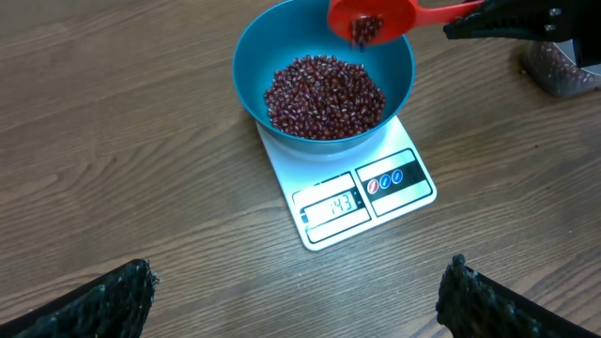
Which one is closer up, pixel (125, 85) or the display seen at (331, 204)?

The display seen at (331, 204).

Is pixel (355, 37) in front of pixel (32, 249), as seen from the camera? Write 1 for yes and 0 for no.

1

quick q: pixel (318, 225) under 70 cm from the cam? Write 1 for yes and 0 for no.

1

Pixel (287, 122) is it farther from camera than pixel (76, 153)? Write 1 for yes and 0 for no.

0

